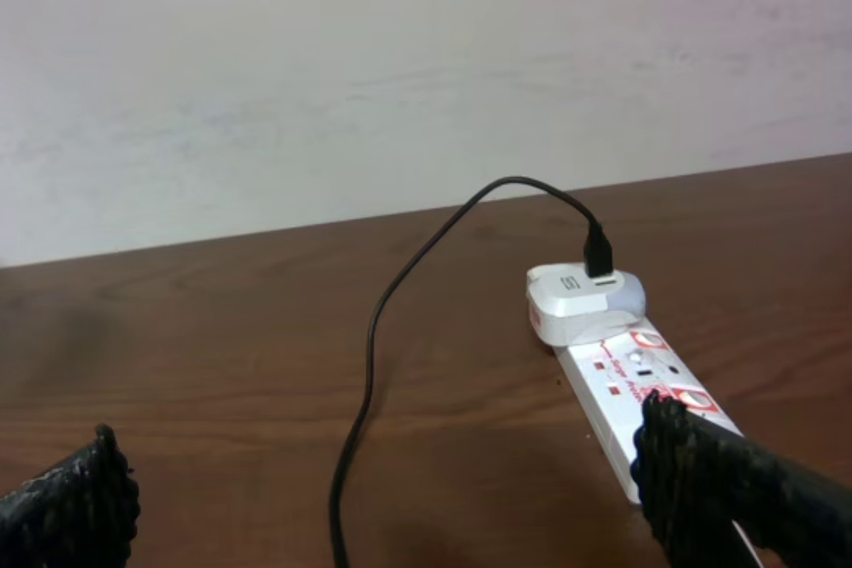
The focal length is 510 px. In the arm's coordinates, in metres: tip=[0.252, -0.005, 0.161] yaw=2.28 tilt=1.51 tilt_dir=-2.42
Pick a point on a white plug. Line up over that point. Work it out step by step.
White plug: pixel (586, 308)
Spot straight below the gripper: below the picture
Error right in the picture ≈ 0.123 m
Error up in the picture ≈ 0.209 m
Picture right, in the arm's axes = (cos(yaw), sin(yaw)) = (cos(2.28), sin(2.28)) = (-0.651, 0.759)
Picture up, in the arm's axes = (-sin(yaw), cos(yaw)) = (-0.759, -0.651)
Move = error right × picture right + error up × picture up = 0.123 × (-0.651, 0.759) + 0.209 × (-0.759, -0.651) = (-0.239, -0.043) m
New position = tip + move = (0.252, -0.005) + (-0.239, -0.043) = (0.013, -0.048) m
Length of the move = √((-0.239)² + (-0.043)²) = 0.243 m
Lined up before the move (within 0.02 m)? 0.243 ≥ 0.02, so no
